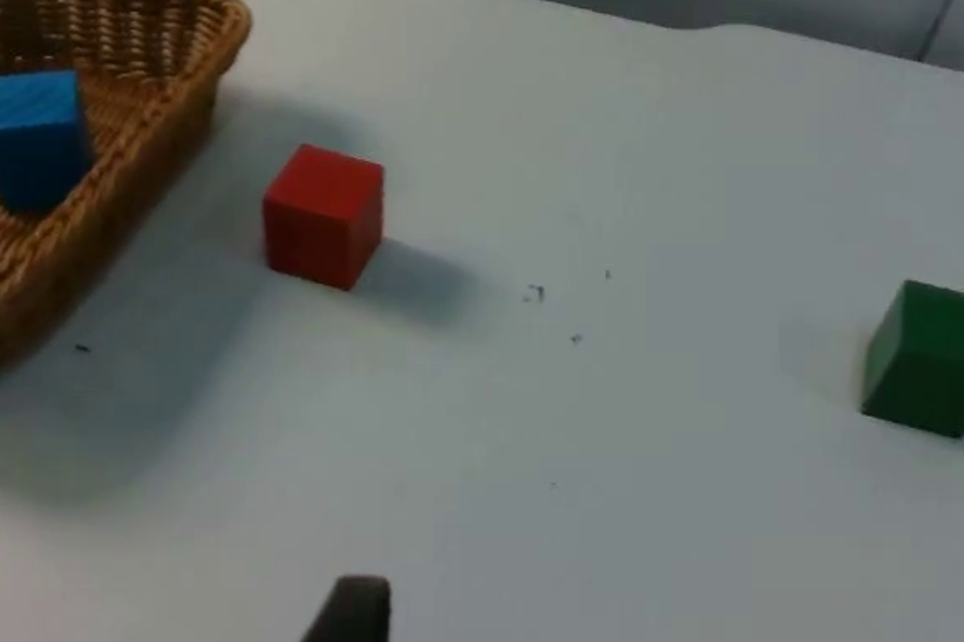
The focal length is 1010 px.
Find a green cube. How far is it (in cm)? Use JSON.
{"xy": [918, 357], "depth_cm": 46.4}
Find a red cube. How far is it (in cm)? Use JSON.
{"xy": [324, 216], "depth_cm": 50.8}
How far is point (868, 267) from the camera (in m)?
0.572
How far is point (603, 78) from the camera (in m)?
0.687
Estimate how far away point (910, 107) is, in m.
0.678
